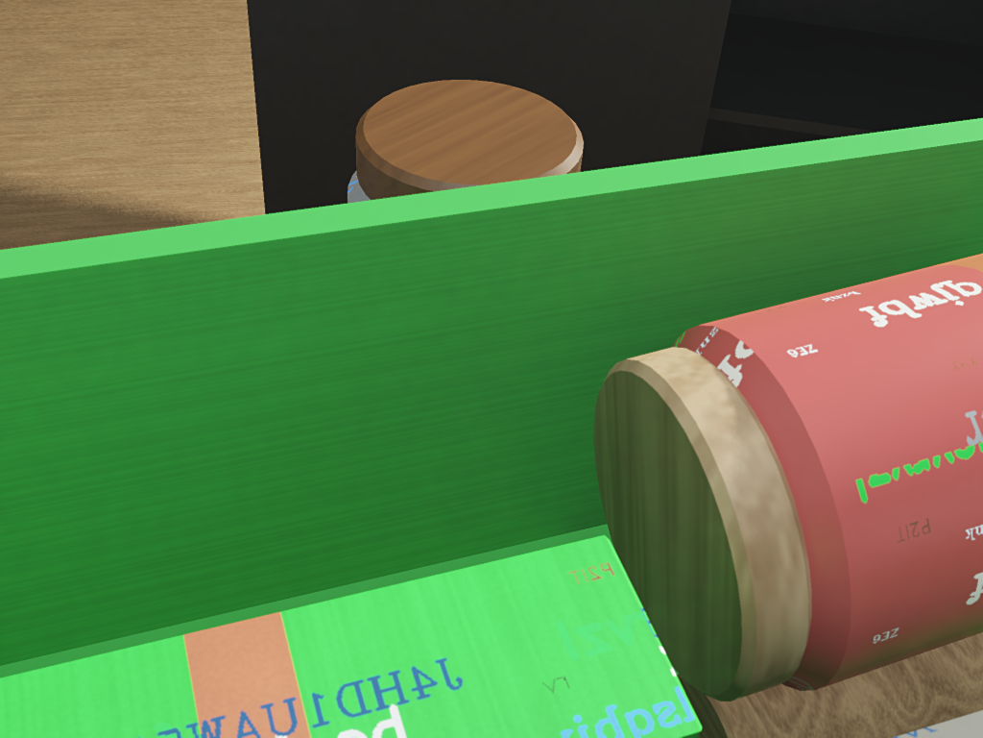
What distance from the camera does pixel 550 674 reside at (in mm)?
180

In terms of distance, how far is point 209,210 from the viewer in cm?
205.4

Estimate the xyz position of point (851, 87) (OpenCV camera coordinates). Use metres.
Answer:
(0.341, -0.266, 1.061)

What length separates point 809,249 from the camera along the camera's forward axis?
0.942 feet

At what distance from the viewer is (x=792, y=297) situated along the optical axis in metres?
0.297

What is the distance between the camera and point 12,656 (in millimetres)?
285

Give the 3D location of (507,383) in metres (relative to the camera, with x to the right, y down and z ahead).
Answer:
(0.004, 0.004, 0.281)

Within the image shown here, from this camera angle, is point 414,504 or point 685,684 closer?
point 685,684

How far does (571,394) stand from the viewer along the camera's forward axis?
0.958 feet

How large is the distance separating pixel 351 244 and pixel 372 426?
0.055 metres

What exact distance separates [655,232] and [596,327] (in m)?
0.029

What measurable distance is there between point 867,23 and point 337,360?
105.8 cm

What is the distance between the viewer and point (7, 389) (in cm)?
23.3

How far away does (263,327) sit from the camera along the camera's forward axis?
0.245 metres

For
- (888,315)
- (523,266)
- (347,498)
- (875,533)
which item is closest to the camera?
(875,533)

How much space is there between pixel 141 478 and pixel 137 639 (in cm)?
5.7

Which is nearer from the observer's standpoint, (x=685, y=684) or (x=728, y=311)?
(x=685, y=684)

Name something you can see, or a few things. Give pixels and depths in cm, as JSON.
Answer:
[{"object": "jar", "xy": [804, 482], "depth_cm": 20.9}]
